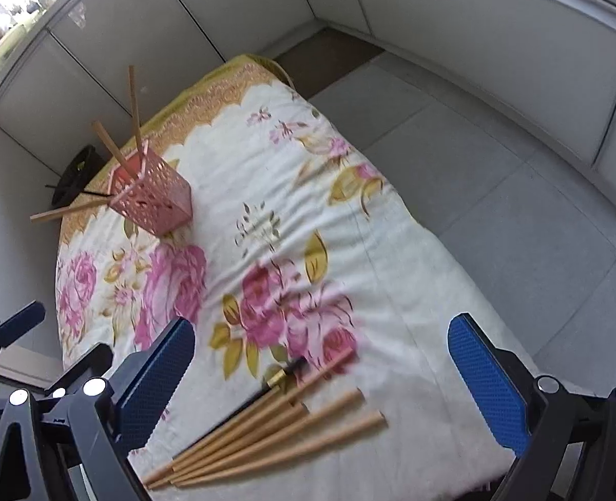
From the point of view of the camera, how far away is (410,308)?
0.243 meters

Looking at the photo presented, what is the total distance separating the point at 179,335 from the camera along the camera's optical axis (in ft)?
0.338

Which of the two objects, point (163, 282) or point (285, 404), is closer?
point (285, 404)

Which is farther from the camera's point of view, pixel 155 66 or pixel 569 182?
pixel 155 66

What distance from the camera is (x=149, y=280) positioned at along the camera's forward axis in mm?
398

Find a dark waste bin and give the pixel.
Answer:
[76, 172]

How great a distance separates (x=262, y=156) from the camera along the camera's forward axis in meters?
0.401

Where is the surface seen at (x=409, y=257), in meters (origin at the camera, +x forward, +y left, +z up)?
(0.261, -0.087, -0.007)

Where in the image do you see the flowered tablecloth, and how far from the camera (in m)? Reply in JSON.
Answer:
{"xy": [276, 180], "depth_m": 0.369}

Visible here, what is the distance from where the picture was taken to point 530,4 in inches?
11.08

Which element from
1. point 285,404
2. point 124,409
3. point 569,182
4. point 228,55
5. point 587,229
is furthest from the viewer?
point 228,55

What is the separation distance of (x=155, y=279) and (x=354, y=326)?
281mm

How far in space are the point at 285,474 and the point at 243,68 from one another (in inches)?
25.32

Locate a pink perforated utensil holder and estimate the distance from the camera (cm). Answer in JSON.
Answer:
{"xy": [157, 200], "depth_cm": 36.5}

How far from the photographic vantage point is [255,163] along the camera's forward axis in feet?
1.315

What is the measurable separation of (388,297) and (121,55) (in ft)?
3.737

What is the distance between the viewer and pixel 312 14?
101.0 cm

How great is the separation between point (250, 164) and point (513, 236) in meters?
0.490

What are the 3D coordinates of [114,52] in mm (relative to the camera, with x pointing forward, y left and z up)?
(775, 678, 659)

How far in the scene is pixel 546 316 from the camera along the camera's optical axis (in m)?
0.434
